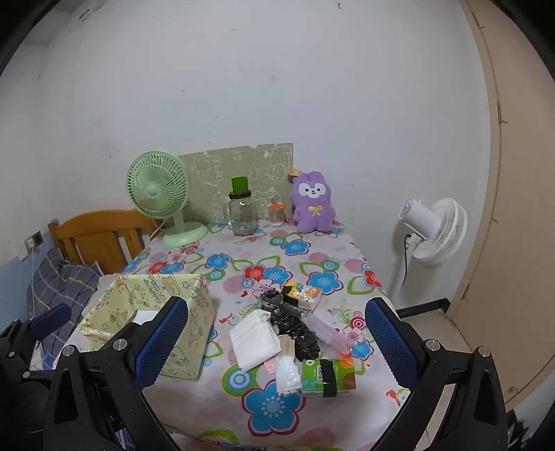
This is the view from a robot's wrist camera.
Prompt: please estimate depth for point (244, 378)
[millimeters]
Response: About 262mm.

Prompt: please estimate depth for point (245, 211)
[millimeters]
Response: About 670mm.

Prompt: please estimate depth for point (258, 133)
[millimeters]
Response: About 690mm.

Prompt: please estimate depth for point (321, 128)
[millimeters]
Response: About 678mm.

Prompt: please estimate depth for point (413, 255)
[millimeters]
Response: About 712mm.

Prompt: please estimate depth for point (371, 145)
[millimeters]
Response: About 698mm.

